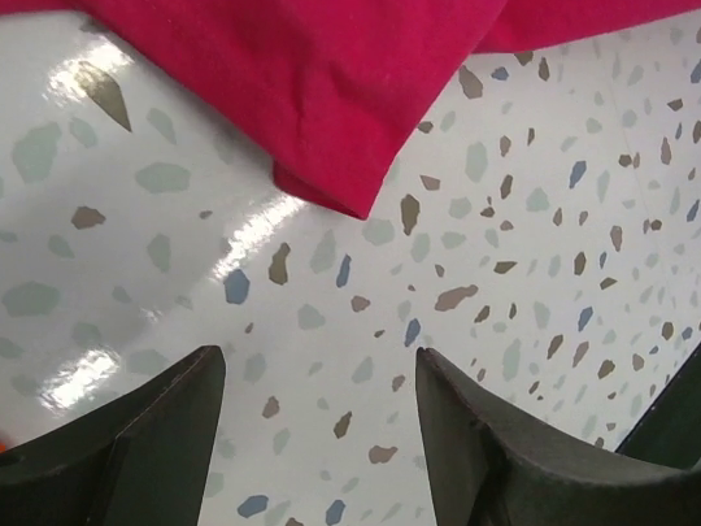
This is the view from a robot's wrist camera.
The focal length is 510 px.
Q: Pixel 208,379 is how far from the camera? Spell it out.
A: Thirteen centimetres
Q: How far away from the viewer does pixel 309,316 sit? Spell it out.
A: Twenty-four centimetres
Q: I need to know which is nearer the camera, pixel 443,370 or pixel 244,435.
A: Pixel 443,370
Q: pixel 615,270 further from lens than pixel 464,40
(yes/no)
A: Yes
